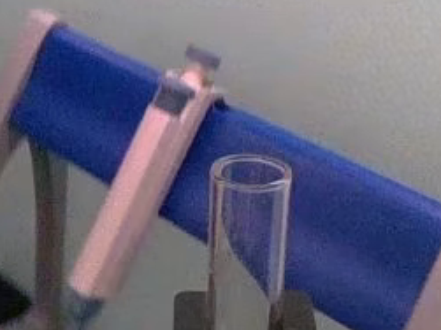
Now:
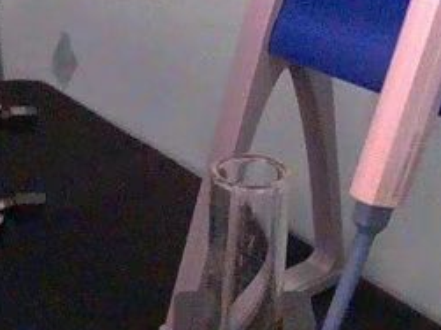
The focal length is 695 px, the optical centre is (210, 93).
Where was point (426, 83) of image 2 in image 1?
[148, 191]
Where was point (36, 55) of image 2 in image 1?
out of view
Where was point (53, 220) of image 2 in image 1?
out of view
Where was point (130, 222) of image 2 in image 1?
out of view
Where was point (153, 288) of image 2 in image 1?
out of view
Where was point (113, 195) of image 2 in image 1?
out of view
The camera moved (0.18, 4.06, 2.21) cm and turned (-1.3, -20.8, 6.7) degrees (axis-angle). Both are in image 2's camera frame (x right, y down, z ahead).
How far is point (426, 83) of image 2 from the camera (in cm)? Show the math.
In image 1: (148, 191)
Lens distortion: small
Without the rotation = (148, 191) rotated by (1.3, 20.8, -6.7) degrees = (416, 170)
Disparity in y = 170 − 83 = 87 px
Pixels from centre = 170 − 93 = 77 px
Depth = (focal length × move down − pixels from centre × move ahead) ÷ disparity = (695 × 4.06 − 77 × 2.21) ÷ 87 = (2821.7 − 170.17) ÷ 87 = 2651.53 ÷ 87 = 30.5 cm
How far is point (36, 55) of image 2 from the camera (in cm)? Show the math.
In image 1: out of view, so can't triangulate
Depth ≈ 96.3 cm
